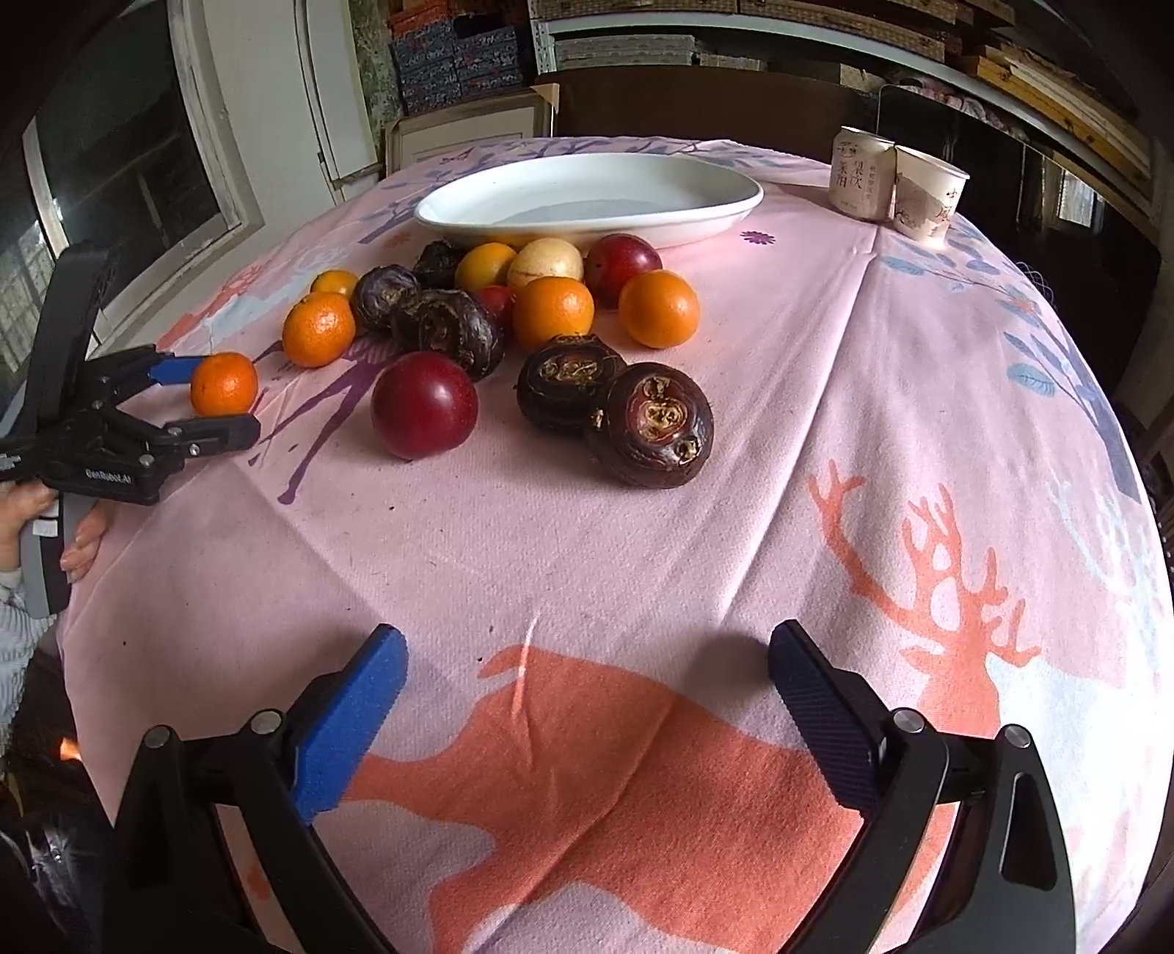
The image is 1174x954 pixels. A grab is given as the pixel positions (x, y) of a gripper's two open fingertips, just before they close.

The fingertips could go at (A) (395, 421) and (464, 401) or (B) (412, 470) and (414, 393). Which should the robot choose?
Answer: B

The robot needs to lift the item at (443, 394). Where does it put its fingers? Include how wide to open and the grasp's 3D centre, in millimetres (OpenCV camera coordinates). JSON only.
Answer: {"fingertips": [[362, 434], [503, 390]], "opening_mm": 60, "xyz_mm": [-63, -35, 167]}

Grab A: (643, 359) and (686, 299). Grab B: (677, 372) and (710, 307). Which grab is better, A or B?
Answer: A

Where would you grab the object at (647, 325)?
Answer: [[615, 349], [715, 318]]

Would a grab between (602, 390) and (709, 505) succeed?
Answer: No

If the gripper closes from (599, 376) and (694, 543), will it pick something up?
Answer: No

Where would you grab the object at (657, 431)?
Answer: [[556, 440], [743, 443]]

